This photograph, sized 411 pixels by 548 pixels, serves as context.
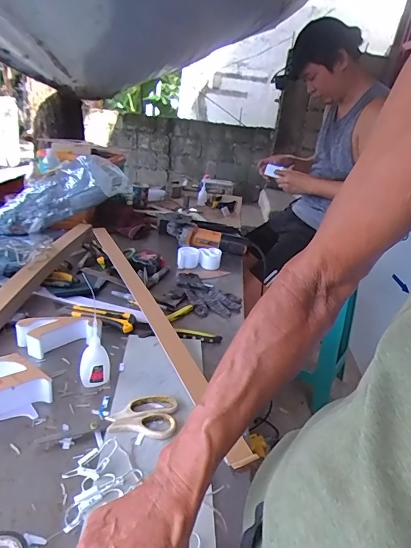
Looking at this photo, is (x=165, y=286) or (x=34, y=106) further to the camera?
(x=34, y=106)

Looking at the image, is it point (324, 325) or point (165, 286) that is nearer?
point (324, 325)

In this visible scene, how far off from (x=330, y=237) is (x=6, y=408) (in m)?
0.473

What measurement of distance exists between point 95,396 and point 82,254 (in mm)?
529

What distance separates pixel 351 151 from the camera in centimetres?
137.1

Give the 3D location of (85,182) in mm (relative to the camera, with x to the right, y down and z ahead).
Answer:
(-334, -254, 1079)

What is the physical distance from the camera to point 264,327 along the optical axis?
38.0 centimetres

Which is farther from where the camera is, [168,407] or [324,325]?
[168,407]

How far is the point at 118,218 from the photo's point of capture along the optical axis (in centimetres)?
133.3

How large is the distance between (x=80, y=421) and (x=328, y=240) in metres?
0.408

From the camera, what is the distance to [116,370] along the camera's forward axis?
64.5 cm

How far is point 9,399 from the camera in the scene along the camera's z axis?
0.523 meters

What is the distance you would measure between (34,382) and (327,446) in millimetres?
426

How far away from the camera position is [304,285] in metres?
0.383

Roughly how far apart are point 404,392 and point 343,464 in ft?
0.188

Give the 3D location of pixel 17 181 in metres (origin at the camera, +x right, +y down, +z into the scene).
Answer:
(-0.688, -0.337, 1.414)

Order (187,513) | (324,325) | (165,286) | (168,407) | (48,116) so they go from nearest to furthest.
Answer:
(187,513) → (324,325) → (168,407) → (165,286) → (48,116)

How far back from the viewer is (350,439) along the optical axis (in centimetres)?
24.2

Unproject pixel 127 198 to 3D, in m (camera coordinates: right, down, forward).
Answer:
(-0.307, -0.298, 1.525)

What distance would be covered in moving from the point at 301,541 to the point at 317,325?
203mm

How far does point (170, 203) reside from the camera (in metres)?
1.674

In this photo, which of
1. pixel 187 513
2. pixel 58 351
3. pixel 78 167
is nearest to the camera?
pixel 187 513

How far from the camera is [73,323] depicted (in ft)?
2.243
